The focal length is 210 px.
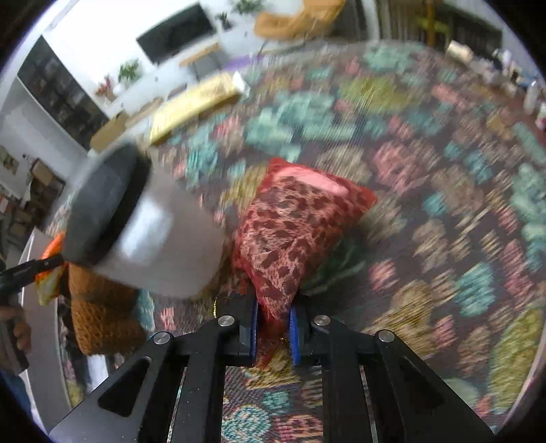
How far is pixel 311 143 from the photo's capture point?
192mm

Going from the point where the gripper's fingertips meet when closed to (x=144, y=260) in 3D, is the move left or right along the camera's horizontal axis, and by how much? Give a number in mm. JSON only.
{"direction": "left", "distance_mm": 63}

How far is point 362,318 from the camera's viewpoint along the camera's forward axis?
0.114 metres

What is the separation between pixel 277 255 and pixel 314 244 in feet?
0.056

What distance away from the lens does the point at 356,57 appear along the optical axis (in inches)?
10.61

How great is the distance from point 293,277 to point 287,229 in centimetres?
2.2

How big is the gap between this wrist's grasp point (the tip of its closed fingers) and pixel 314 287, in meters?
0.029

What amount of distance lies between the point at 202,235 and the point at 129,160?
2.45 inches

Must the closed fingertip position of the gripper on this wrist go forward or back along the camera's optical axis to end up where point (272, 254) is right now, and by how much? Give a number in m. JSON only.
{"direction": "back", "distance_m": 0.037}

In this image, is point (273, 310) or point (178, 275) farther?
point (178, 275)

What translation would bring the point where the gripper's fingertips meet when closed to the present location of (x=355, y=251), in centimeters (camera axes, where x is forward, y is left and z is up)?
(0.6, -5.7, 1.9)

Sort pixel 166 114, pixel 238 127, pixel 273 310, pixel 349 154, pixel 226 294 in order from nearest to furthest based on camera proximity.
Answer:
pixel 273 310
pixel 226 294
pixel 349 154
pixel 238 127
pixel 166 114

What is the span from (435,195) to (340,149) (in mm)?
96

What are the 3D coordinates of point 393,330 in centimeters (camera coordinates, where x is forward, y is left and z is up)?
(10.3, -7.7, -6.5)

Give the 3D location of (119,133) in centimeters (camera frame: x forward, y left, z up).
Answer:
(207.1, 200.2, 124.2)

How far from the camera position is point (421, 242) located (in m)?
0.122

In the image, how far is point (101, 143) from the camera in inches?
81.35

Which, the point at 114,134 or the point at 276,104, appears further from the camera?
the point at 114,134

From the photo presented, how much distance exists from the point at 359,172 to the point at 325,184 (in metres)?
0.079

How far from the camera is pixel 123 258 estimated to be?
0.082 metres

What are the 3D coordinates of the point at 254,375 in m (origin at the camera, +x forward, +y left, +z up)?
(0.117, 0.011, -0.102)

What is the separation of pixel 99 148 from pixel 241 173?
3.227 meters

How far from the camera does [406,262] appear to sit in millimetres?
120

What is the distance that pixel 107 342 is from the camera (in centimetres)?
12.6

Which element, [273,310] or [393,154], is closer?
[273,310]

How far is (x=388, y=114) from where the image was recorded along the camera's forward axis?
183mm

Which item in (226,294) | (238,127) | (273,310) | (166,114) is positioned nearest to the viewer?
(273,310)
